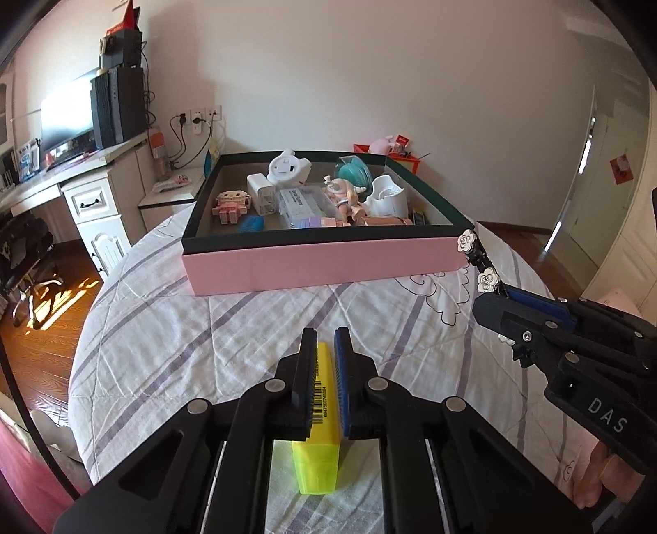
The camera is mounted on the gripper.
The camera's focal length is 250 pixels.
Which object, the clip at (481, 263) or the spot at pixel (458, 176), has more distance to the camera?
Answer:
the spot at pixel (458, 176)
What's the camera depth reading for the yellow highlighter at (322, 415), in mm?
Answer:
~115 mm
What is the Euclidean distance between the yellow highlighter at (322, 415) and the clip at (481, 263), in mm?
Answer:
~126 mm
